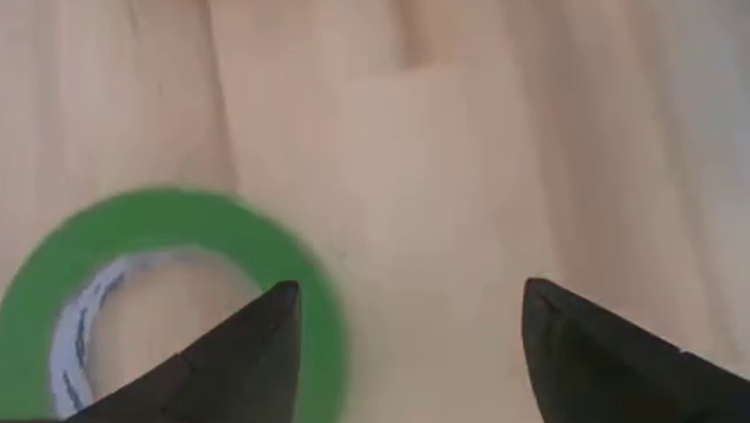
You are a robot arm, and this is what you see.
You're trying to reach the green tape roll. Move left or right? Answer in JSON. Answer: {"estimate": "left"}
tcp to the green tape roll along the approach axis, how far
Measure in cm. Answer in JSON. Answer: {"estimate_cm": 8.6}
